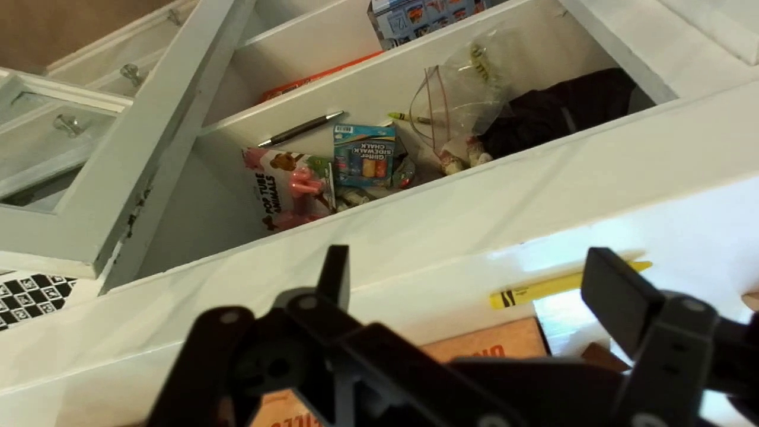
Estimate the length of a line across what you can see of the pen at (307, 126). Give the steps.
True size ≈ 13.3 cm
Endpoints: (261, 146), (343, 111)
Size in the image = √((343 - 261)² + (146 - 111)²) = 89 px
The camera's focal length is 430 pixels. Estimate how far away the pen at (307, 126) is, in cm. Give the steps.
Depth = focal length × true size / size in the image = 430 × 13.3 / 89 = 64.3 cm
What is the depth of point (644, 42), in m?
0.342
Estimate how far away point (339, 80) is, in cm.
57.6
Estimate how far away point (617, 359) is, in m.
0.311
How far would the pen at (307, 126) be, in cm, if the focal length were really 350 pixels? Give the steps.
Depth = focal length × true size / size in the image = 350 × 13.3 / 89 = 52.3 cm
